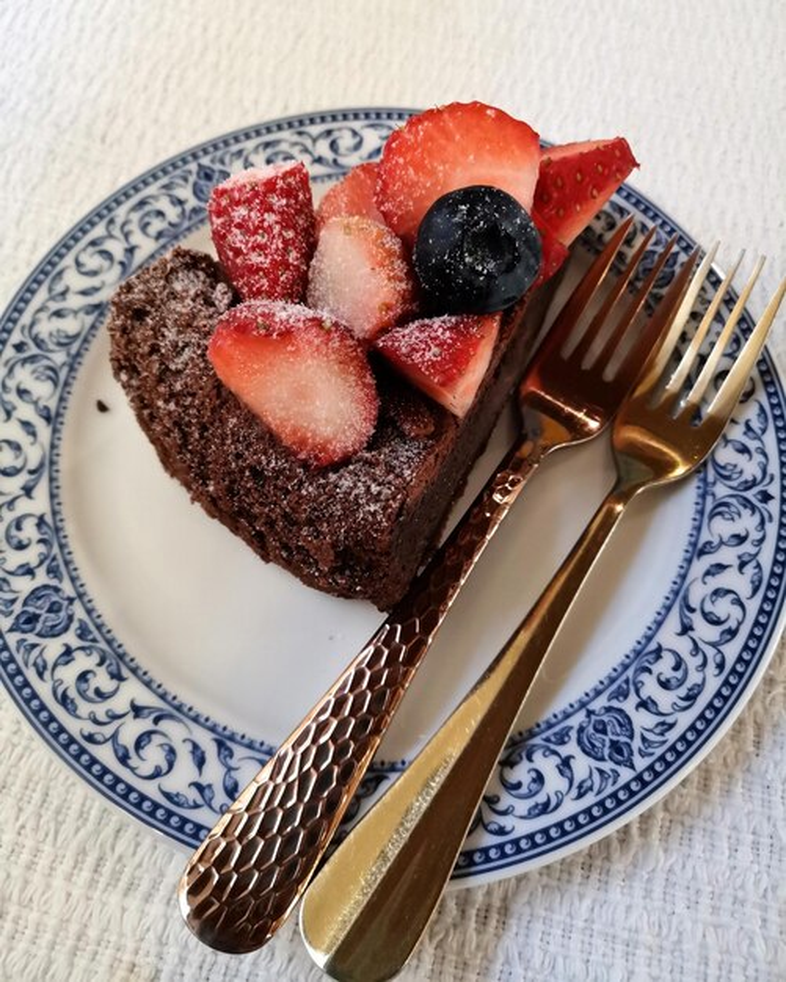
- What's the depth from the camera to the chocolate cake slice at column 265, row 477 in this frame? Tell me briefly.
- Close to 26.2 cm.
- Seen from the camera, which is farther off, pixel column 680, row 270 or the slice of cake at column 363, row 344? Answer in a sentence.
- That's pixel column 680, row 270.
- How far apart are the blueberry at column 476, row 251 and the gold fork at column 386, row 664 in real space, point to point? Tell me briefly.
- Close to 7.9 cm.
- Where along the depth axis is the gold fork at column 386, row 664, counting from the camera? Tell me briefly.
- Around 25.5 cm.
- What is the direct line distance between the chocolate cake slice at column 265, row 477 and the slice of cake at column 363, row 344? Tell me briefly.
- Close to 3.2 cm.
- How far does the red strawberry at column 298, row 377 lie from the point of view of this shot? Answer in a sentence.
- It's about 24.8 cm away.
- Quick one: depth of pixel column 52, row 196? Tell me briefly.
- About 34.1 cm.
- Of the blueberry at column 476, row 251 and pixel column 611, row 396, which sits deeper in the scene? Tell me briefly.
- pixel column 611, row 396
